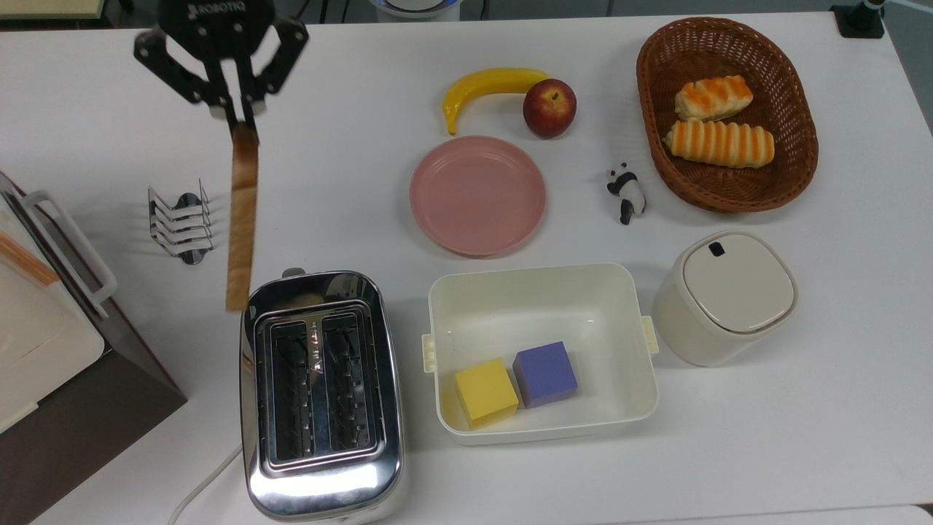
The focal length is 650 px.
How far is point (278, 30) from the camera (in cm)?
50.3
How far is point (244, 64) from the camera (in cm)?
49.8
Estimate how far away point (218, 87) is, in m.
0.507
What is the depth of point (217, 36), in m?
0.485
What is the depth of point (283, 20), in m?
0.500
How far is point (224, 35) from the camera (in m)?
0.486
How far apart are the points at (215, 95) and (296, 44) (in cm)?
7.5
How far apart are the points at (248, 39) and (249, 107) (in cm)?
6.2
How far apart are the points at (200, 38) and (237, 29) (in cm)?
2.8
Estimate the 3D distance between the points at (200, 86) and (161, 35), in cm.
4.6
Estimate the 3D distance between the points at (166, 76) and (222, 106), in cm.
4.5
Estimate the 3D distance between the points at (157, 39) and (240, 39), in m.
0.060
